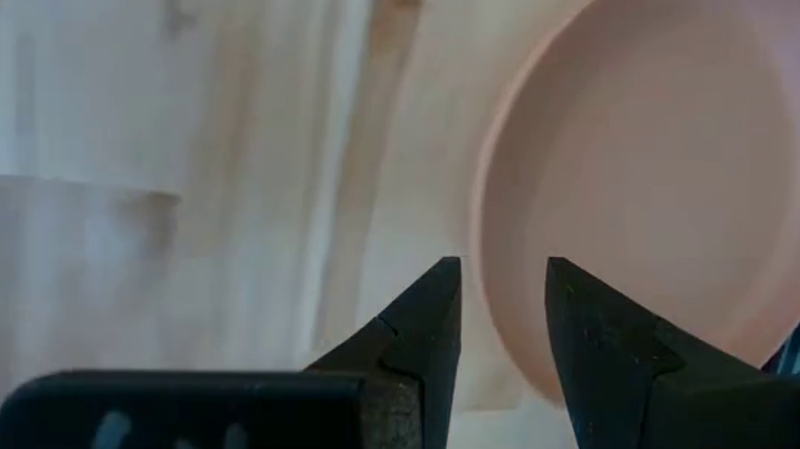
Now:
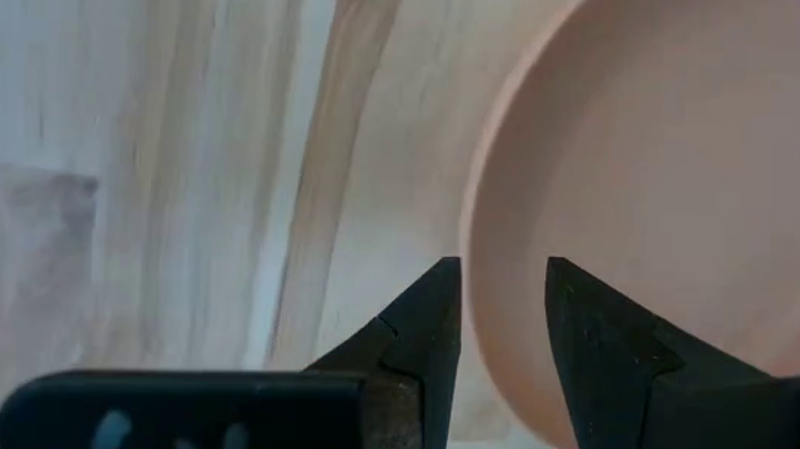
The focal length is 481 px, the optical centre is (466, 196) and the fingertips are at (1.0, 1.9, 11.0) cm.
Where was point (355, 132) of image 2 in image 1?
[382, 149]
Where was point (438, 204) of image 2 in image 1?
[450, 203]
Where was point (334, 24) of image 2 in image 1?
[361, 66]
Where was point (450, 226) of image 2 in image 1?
[461, 223]
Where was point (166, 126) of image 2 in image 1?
[231, 149]
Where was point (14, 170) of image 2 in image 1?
[114, 190]
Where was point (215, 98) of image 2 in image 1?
[269, 126]
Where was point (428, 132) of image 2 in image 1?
[439, 145]
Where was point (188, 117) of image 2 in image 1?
[248, 141]
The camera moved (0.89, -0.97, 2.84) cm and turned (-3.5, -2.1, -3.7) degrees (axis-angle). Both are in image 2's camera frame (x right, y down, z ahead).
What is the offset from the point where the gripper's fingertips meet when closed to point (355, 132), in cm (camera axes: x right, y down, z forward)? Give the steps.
Match in image 1: (382, 149)
Lens distortion: small
Without the rotation = (382, 149) rotated by (3.5, 2.1, 3.7) degrees = (404, 115)
Shift in x = 404 - 355 = 49 px
Pixels from centre = 404 - 466 = -62 px
Depth = (focal length * move right - pixels from centre * move ahead) / shift = (481 * 0.89 - (-62) * 2.84) / 49 = (428.09 - (-176.08)) / 49 = 604.17 / 49 = 12.3 cm
Right of the camera = (x - centre x) * depth / focal length = (355 - 466) * 12.3 / 481 = -2.8 cm
Down from the camera = (y - centre y) * depth / focal length = (132 - 196) * 12.3 / 481 = -1.6 cm
Offset = (right, down, depth) - fingertips = (-2.8, -1.6, 12.3) - (1.0, 1.9, 11.0) = (-3.8, -3.5, 1.3) cm
Between the fingers? no
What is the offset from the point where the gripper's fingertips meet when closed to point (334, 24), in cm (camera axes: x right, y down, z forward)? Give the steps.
Match in image 1: (361, 66)
Lens distortion: small
Without the rotation = (361, 66) rotated by (3.5, 2.1, 3.7) degrees = (387, 29)
Shift in x = 387 - 334 = 53 px
Pixels from centre = 387 - 466 = -79 px
Depth = (focal length * move right - pixels from centre * move ahead) / shift = (481 * 0.89 - (-79) * 2.84) / 53 = (428.09 - (-224.36)) / 53 = 652.45 / 53 = 12.3 cm
Right of the camera = (x - centre x) * depth / focal length = (334 - 466) * 12.3 / 481 = -3.4 cm
Down from the camera = (y - centre y) * depth / focal length = (24 - 196) * 12.3 / 481 = -4.4 cm
Offset = (right, down, depth) - fingertips = (-3.4, -4.4, 12.3) - (1.0, 1.9, 11.0) = (-4.4, -6.3, 1.3) cm
Between the fingers? no
